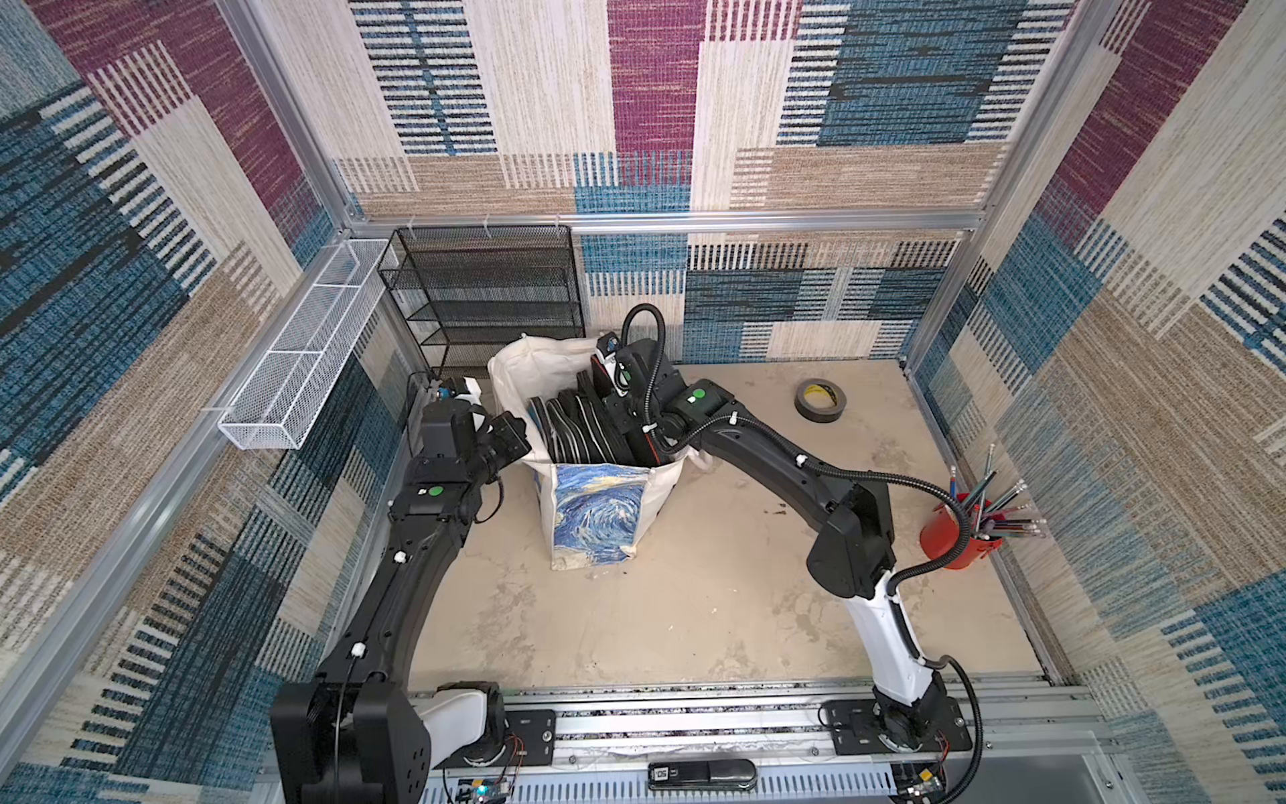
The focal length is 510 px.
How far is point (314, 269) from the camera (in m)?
0.856
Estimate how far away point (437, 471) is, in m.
0.607
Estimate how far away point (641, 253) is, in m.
1.038
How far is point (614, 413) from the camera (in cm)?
79.0
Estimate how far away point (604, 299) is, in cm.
113.0
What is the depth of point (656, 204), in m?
0.951
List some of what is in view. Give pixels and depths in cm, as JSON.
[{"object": "white canvas starry night bag", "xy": [592, 516], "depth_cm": 81.6}, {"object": "black wire mesh shelf", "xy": [467, 293], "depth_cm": 110.2}, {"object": "black corrugated cable conduit", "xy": [627, 331], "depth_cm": 74.4}, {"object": "white wire mesh basket", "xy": [276, 407], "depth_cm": 71.5}]
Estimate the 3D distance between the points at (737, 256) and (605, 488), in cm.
58.2
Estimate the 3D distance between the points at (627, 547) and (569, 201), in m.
0.644
